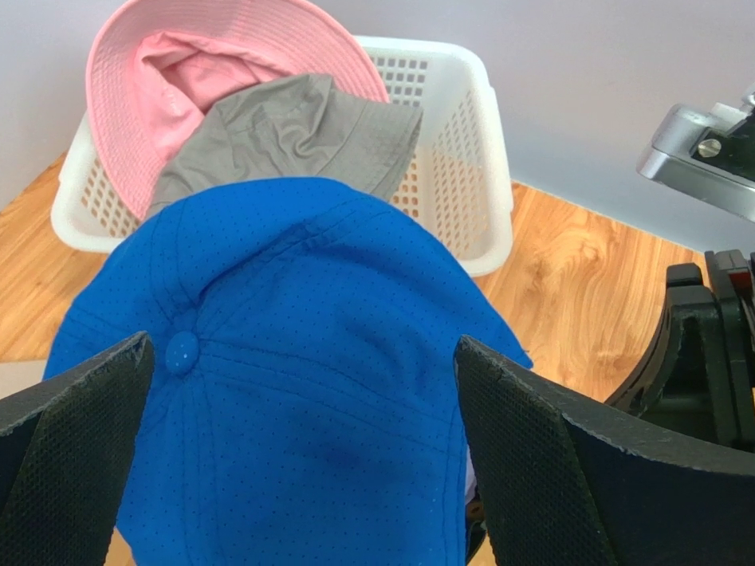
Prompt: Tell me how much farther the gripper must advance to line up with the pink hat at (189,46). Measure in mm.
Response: About 390 mm, forward only.

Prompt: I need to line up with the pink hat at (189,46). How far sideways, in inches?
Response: Should be 4.3 in to the left.

